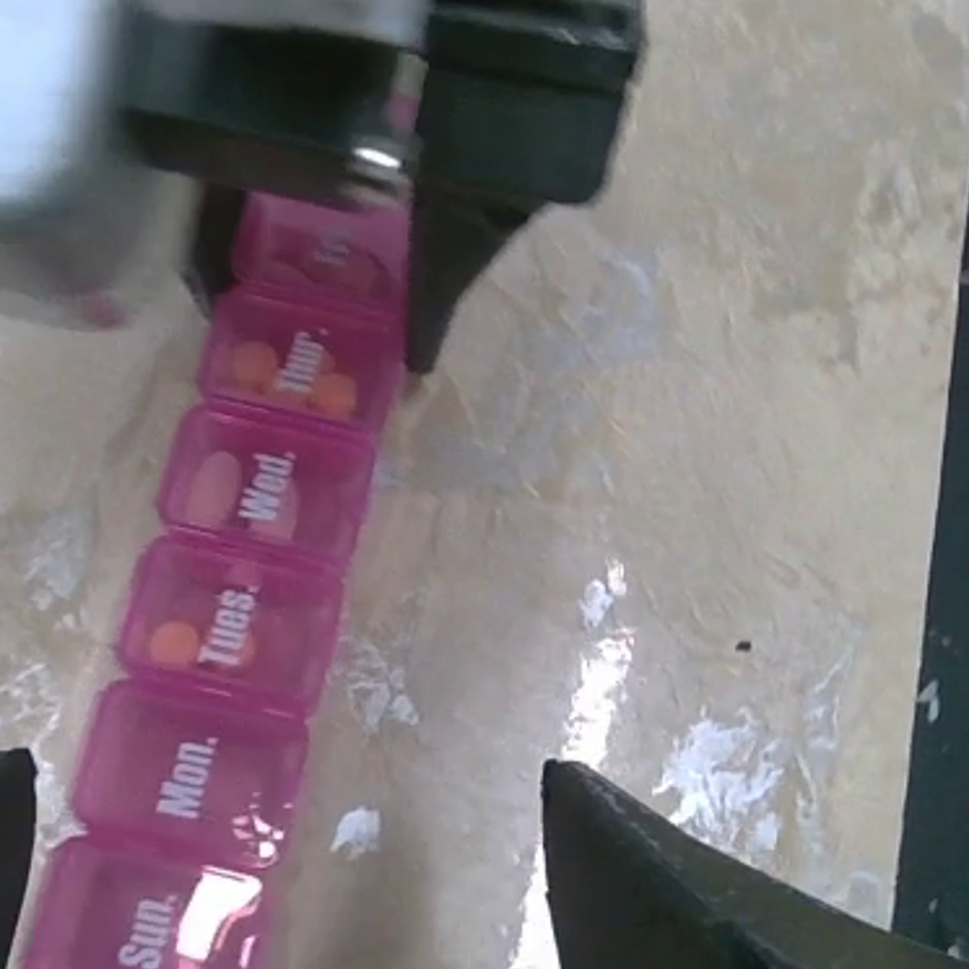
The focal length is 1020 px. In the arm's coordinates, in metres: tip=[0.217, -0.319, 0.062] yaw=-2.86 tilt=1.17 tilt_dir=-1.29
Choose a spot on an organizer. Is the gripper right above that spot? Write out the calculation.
Organizer: pixel (154, 902)
Where the gripper would land: (295, 826)
Offset right in the picture ≈ -0.025 m
Offset up in the picture ≈ -0.014 m
Picture right, in the arm's axes = (cos(yaw), sin(yaw)) = (cos(-2.86), sin(-2.86)) = (-0.961, -0.278)
Picture up, in the arm's axes = (-sin(yaw), cos(yaw)) = (0.278, -0.961)
Move = offset right · picture right + offset up · picture up = -0.025 · (-0.961, -0.278) + (-0.014) · (0.278, -0.961) = (0.020, 0.020) m
Target = tip + move = (0.217, -0.319) + (0.020, 0.020) = (0.237, -0.299) m
Distance to move = √(0.020² + 0.020²) = 0.028 m
Lined up (within 0.02 m)? 0.028 ≥ 0.02, so no
